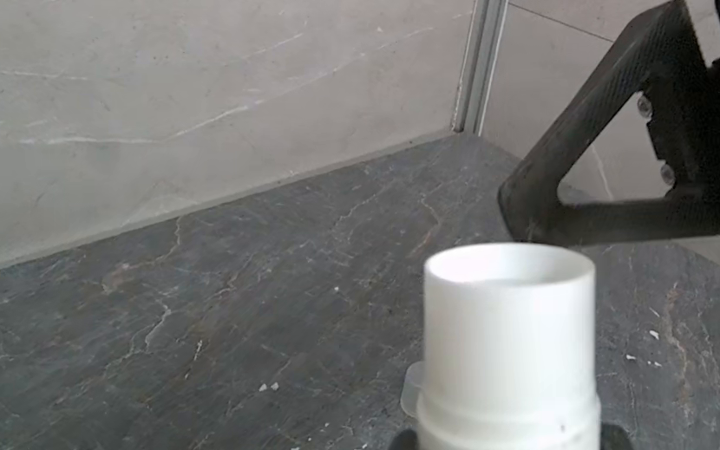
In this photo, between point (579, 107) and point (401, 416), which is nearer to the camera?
point (579, 107)

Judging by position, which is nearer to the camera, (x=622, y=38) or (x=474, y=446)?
(x=474, y=446)

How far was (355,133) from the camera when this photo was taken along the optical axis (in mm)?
741

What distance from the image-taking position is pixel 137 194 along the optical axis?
594mm

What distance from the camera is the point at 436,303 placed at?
0.075m

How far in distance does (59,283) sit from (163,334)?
0.094 meters

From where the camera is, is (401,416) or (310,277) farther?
(310,277)

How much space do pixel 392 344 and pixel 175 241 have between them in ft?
0.697

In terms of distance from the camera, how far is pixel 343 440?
405 mm

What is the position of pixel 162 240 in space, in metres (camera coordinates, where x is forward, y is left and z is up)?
(0.560, 0.156, -0.007)

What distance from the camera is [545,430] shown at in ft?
0.226

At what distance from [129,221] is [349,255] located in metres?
0.199

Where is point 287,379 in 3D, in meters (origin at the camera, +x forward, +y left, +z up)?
(0.442, 0.042, -0.095)

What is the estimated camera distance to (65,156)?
0.540 meters

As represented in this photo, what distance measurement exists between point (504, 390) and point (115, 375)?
0.411 meters

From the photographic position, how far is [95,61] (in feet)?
1.699

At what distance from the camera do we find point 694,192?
14.7 cm
